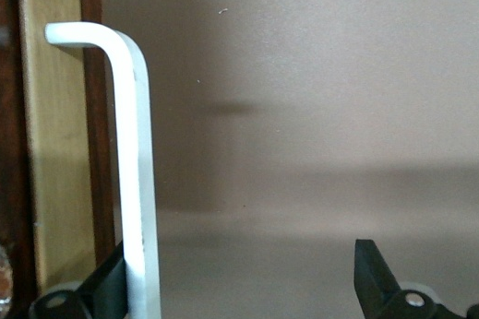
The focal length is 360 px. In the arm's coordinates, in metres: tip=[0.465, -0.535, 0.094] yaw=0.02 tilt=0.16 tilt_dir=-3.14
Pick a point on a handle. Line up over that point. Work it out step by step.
Handle: pixel (134, 165)
Going straight down, the gripper lands at: (281, 184)
Offset right in the picture ≈ -0.029 m
Offset up in the picture ≈ 0.049 m
Picture right, in the arm's axes = (cos(yaw), sin(yaw)) = (cos(0.02), sin(0.02)) = (1.000, 0.020)
Picture up, in the arm's axes = (-sin(yaw), cos(yaw)) = (-0.020, 1.000)
Move = offset right * picture right + offset up * picture up = -0.029 * (1.000, 0.020) + 0.049 * (-0.020, 1.000) = (-0.030, 0.048) m
New position = tip + move = (0.465, -0.535) + (-0.030, 0.048) = (0.435, -0.487) m
Length of the move = sqrt((-0.030)^2 + 0.048^2) = 0.057 m
Lined up before moving (within 0.02 m)? 0.057 >= 0.02, so no
